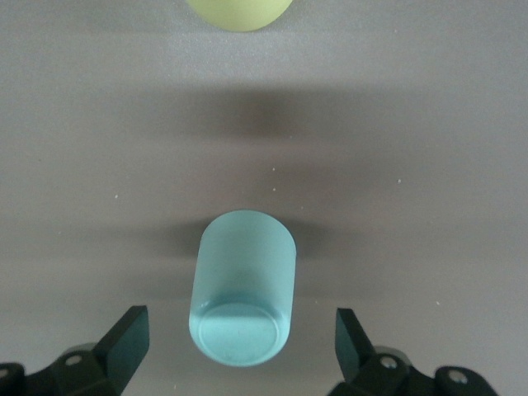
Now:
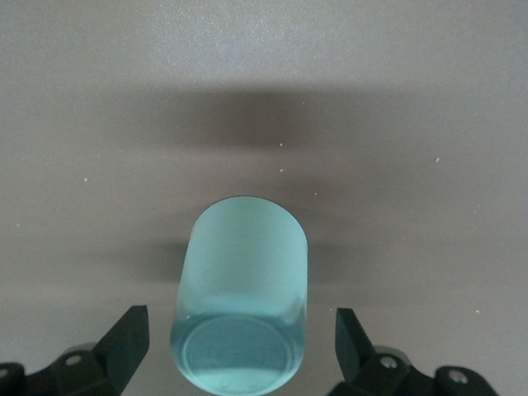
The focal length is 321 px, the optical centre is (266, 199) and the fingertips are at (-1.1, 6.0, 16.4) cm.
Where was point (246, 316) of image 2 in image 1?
[246, 304]
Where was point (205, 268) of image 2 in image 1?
[213, 268]
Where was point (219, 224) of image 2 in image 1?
[225, 232]
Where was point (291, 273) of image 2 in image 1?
[282, 273]
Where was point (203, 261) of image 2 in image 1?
[212, 262]
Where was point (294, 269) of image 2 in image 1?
[284, 270]
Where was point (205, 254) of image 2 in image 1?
[213, 257]
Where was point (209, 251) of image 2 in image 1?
[217, 254]
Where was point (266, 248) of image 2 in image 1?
[262, 254]
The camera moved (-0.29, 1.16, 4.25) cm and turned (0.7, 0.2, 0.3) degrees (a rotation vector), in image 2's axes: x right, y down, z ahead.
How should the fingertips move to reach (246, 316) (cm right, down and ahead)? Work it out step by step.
Match in image 1: (246, 304)
Lens distortion: small
Corrected for the turn = (246, 304) rotated by (-0.7, -0.2, -0.3) degrees = (245, 308)
Shift in y = 308 − 316 = -8 px, too small to triangulate
Depth ≈ 12.0 cm
Right of the camera = (x − centre x) × depth / focal length = (246 − 266) × 12.0 / 321 = -0.7 cm
Down from the camera = (y − centre y) × depth / focal length = (316 − 199) × 12.0 / 321 = 4.4 cm
Offset = (right, down, depth) − fingertips = (-0.7, 4.4, 12.0) − (-1.1, 6.0, 16.4) = (0.4, -1.6, -4.4) cm
Is that point where the fingertips would close? no
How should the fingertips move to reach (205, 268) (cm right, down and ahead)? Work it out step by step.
Match in image 1: (213, 268)
Lens distortion: small
Corrected for the turn = (213, 268) rotated by (-0.7, -0.2, -0.3) degrees = (212, 272)
Shift in x = 212 − 205 = 7 px, too small to triangulate
Depth ≈ 14.5 cm
Right of the camera = (x − centre x) × depth / focal length = (205 − 266) × 14.5 / 321 = -2.8 cm
Down from the camera = (y − centre y) × depth / focal length = (268 − 199) × 14.5 / 321 = 3.1 cm
Offset = (right, down, depth) − fingertips = (-2.8, 3.1, 14.5) − (-1.1, 6.0, 16.4) = (-1.7, -2.9, -1.9) cm
Is that point where the fingertips would close? no
